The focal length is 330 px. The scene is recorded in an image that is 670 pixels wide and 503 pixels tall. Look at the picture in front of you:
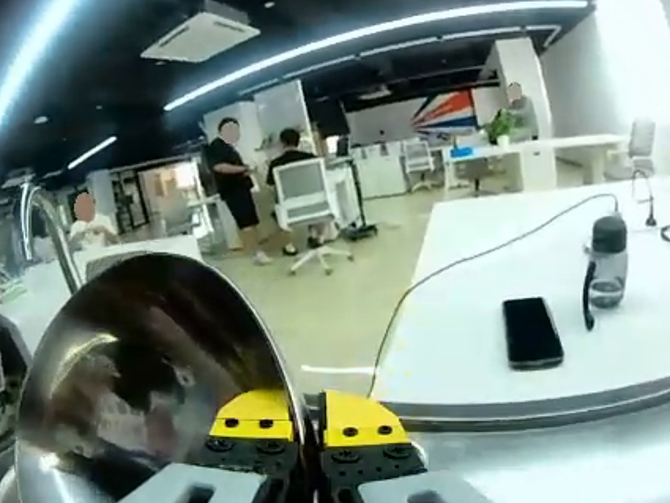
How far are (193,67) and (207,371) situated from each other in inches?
169.19

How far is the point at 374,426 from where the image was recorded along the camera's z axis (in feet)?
0.28

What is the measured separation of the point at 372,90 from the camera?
468.5 centimetres

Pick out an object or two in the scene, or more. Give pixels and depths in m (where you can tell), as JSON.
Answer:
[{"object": "phone", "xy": [532, 330], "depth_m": 0.401}, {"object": "bottle", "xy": [604, 260]}, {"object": "shiny bowl", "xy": [133, 390], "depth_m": 0.164}]

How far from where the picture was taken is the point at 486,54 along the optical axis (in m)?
4.35

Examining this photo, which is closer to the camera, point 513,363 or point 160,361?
point 160,361

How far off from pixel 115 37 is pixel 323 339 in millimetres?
3169

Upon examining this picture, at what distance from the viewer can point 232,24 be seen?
8.163ft

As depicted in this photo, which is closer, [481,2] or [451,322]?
[451,322]

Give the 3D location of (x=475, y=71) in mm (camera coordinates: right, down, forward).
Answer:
(2327, -2847, 4485)

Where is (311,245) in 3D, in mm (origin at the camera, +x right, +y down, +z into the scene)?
(-244, -65, 3459)

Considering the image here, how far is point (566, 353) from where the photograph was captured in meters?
0.34

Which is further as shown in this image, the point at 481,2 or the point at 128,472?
the point at 481,2

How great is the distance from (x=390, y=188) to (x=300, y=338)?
137.04 inches

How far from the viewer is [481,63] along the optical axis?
4404 mm

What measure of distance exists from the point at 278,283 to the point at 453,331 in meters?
2.56

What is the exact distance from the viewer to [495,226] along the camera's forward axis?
33.19 inches

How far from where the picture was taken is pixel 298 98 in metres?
3.92
